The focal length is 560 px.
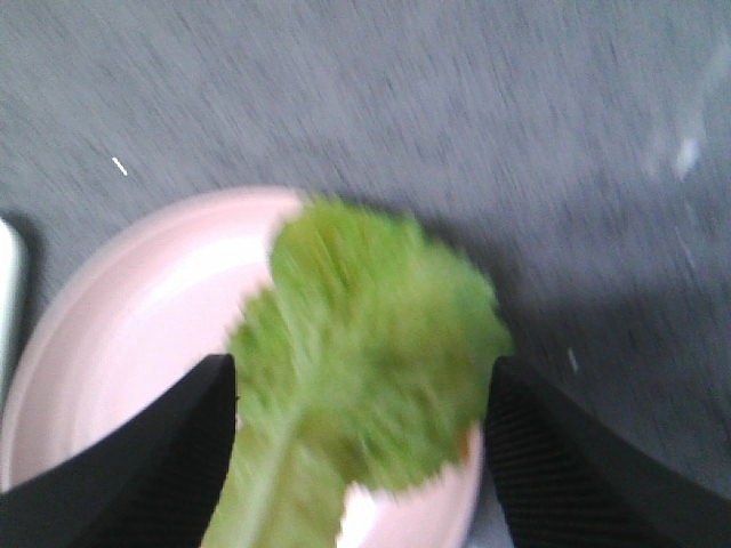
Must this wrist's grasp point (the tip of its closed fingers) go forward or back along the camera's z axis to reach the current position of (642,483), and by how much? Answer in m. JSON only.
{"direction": "back", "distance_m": 0.047}

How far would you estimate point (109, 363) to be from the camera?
0.861ft

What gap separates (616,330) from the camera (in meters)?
0.23

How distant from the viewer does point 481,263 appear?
9.59 inches

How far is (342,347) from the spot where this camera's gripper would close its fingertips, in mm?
82

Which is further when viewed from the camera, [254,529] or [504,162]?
[504,162]

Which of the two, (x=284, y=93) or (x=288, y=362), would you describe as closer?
(x=288, y=362)

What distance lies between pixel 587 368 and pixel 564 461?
0.15m

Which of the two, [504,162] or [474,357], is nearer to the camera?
[474,357]

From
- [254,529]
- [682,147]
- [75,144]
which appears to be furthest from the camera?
[75,144]

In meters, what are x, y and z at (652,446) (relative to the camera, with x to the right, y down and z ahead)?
(0.106, 0.070, 0.211)

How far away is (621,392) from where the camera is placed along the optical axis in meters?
0.22

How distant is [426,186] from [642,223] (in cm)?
9.1

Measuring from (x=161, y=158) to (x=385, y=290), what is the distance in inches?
6.51

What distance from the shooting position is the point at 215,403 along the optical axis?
102 mm

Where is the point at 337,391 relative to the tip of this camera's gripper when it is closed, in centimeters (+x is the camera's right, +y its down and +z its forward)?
(-1.0, 1.6, 7.4)

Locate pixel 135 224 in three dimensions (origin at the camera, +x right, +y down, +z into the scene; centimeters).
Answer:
(-11.9, -1.7, 29.5)

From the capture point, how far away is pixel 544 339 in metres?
0.23

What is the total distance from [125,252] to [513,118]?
0.19m

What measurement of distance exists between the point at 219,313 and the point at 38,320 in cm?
10.3

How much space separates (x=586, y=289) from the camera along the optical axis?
233 millimetres

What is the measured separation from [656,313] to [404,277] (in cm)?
10.2

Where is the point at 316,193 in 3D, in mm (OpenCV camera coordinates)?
(-23, -30, 269)

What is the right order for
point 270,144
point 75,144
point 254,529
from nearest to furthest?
1. point 254,529
2. point 270,144
3. point 75,144

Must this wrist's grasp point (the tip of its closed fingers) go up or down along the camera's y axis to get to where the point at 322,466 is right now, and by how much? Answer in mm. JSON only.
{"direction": "down", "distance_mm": 41}

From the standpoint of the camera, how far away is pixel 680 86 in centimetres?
25.2

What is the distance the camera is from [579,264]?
0.24m
